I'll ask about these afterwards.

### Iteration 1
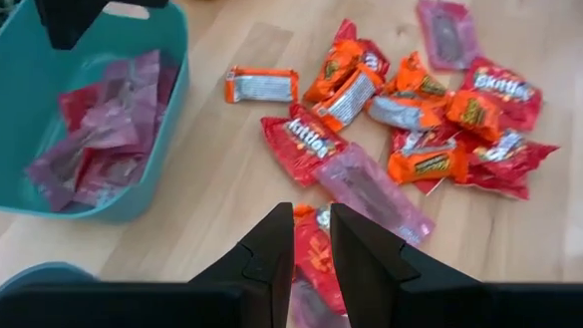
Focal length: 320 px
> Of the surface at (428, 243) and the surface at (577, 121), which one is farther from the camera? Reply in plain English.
The surface at (577, 121) is more distant.

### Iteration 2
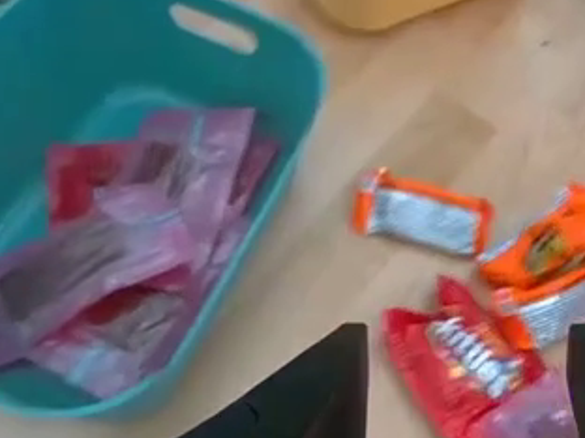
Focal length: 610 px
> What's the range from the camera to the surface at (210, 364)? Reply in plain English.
Somewhere near 0.307 meters.
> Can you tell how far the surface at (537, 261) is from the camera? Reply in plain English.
Roughly 0.312 meters.
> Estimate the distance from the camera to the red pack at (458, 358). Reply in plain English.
Depth: 0.293 meters.
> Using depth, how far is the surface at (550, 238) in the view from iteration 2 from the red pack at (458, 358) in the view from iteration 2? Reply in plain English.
It comes to 0.085 meters.
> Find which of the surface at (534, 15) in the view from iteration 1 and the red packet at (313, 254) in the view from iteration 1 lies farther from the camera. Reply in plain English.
It's the surface at (534, 15) in the view from iteration 1.
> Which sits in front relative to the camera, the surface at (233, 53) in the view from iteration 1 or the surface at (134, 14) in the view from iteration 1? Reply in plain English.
The surface at (134, 14) in the view from iteration 1.
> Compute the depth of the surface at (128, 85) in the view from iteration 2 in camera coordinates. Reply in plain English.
0.374 meters, roughly.
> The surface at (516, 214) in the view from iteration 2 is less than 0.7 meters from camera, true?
yep
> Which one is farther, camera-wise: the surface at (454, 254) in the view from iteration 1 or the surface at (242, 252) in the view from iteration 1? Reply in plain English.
The surface at (454, 254) in the view from iteration 1 is the more distant one.
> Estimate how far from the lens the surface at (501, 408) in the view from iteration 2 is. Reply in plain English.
The surface at (501, 408) in the view from iteration 2 sits about 0.283 meters away.
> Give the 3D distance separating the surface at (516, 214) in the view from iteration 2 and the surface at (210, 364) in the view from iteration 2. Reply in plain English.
Estimated: 0.193 meters.
